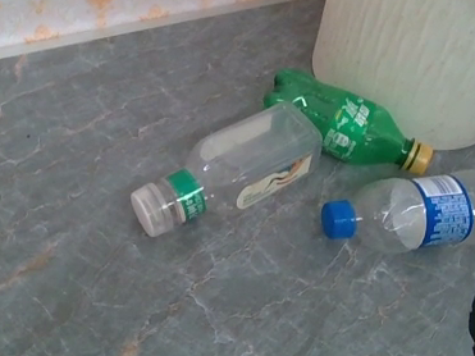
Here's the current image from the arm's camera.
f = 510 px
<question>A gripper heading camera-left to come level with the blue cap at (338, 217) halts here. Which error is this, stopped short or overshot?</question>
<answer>overshot</answer>
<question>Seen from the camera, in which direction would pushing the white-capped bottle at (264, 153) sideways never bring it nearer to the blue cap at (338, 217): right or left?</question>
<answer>left</answer>
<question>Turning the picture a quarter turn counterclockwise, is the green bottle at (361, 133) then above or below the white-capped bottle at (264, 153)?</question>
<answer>above</answer>
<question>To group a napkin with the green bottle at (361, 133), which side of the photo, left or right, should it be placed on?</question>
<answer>right</answer>
